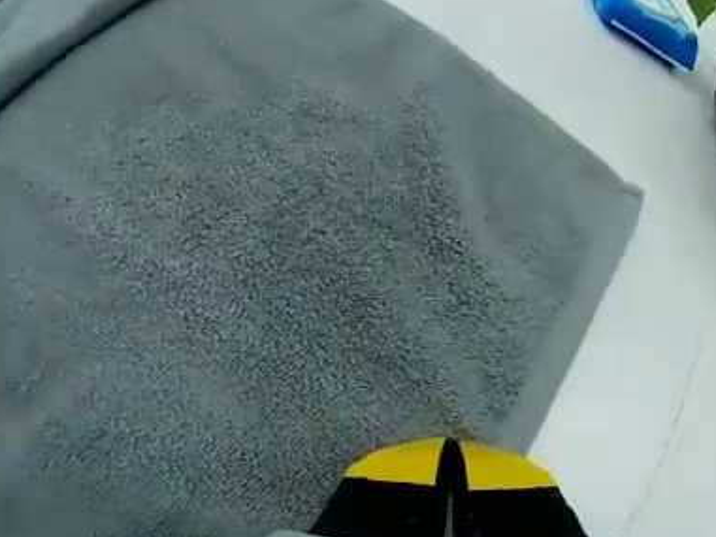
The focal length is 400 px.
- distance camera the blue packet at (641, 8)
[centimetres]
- 22.5 cm
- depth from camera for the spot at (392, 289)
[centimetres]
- 13.4 cm
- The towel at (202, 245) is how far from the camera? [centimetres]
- 13.2 cm
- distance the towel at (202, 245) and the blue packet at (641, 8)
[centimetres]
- 37.9 cm
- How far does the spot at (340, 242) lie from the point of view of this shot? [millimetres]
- 139 mm
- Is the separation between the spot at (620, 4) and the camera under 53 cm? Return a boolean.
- true
